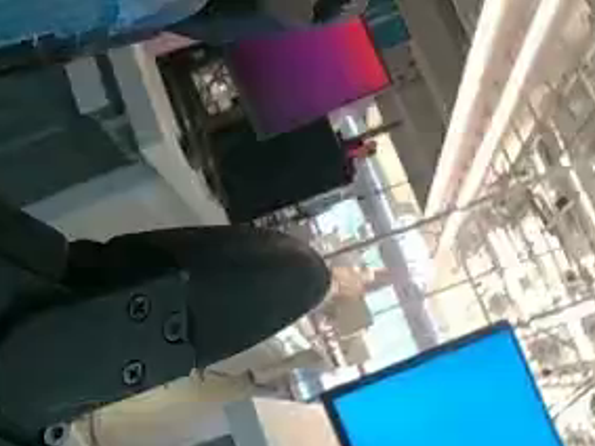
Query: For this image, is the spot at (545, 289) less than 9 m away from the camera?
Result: Yes.
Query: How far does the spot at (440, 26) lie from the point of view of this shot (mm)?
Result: About 5316 mm.
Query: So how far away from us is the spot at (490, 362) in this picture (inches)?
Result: Somewhere near 53.4 in.
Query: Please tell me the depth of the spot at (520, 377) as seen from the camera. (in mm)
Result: The depth is 1347 mm.
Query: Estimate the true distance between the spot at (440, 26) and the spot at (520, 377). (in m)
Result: Just about 4.277 m.
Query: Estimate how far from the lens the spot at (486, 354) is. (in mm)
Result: It's about 1360 mm away.
